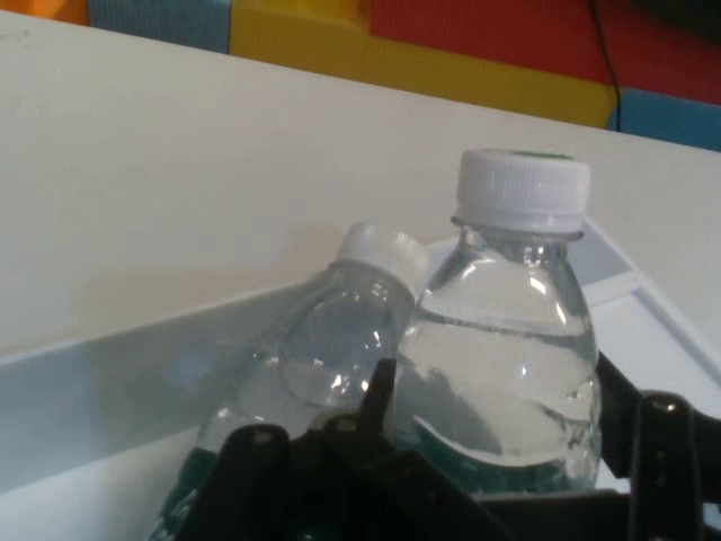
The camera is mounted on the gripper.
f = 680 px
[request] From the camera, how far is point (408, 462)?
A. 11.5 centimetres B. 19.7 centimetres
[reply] A.
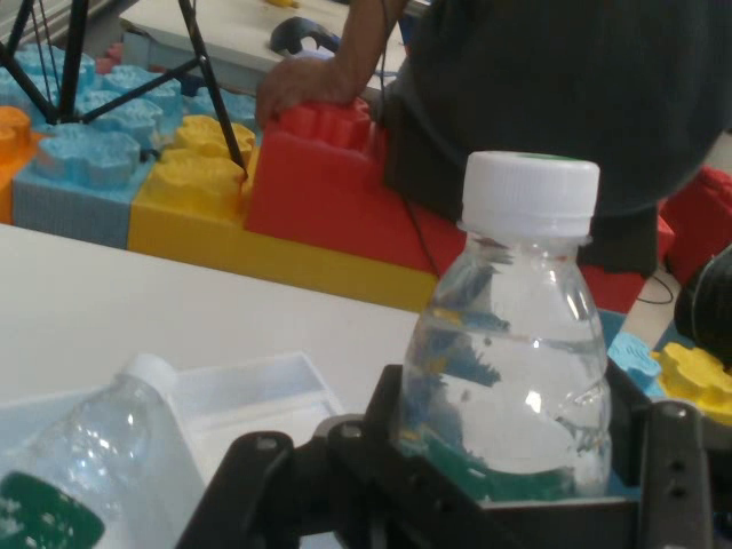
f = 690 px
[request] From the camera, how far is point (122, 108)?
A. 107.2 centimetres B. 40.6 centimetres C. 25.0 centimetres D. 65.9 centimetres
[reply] A.
